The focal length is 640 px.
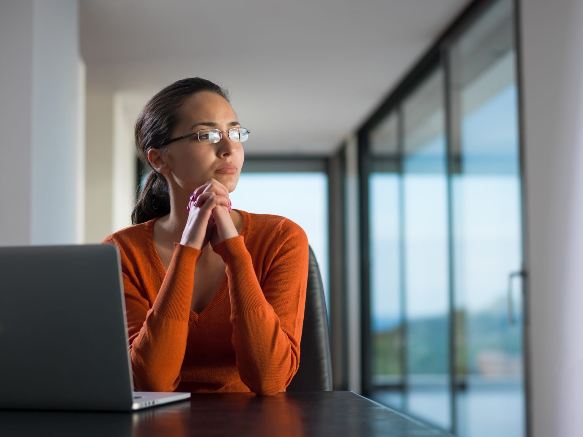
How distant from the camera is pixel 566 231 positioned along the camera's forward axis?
2168mm

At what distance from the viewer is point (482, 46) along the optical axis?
314 cm

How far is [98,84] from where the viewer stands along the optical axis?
15.4 feet

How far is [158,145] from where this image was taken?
1.60 m

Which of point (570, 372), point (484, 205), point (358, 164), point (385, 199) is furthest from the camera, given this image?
point (358, 164)

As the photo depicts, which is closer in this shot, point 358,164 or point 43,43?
point 43,43

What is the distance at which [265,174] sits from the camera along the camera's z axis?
286 inches

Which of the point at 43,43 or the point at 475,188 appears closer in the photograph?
the point at 43,43

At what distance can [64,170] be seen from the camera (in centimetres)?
287

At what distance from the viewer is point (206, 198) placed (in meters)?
1.37

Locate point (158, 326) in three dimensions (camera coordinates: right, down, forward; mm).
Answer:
(-248, 201, 1189)

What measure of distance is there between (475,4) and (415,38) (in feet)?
1.98

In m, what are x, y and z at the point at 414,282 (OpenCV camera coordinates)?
(0.86, 0.45, 4.48)

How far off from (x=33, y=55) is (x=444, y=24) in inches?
88.1

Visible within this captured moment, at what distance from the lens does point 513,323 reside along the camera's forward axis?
2.70 m

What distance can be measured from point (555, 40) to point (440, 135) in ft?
5.25

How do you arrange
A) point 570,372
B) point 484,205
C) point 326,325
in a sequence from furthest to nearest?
point 484,205, point 570,372, point 326,325

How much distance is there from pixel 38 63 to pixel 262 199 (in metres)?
4.77

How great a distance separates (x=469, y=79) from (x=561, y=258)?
141 centimetres

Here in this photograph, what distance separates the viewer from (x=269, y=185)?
7246mm

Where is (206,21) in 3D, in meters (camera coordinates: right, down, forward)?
(-0.47, -1.09, 3.53)

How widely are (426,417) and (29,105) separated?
10.3 feet

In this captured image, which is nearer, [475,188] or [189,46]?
[475,188]
